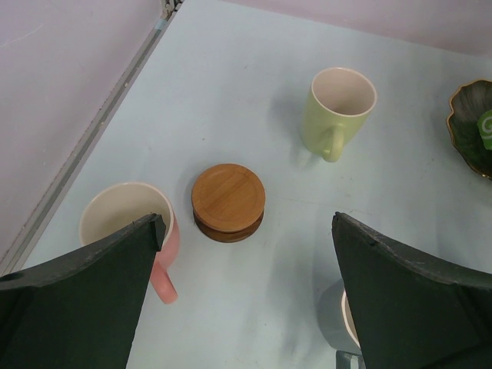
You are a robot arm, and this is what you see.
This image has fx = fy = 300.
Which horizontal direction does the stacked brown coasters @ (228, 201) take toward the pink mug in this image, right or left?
Left.
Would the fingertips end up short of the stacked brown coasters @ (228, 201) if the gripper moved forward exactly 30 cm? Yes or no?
No.
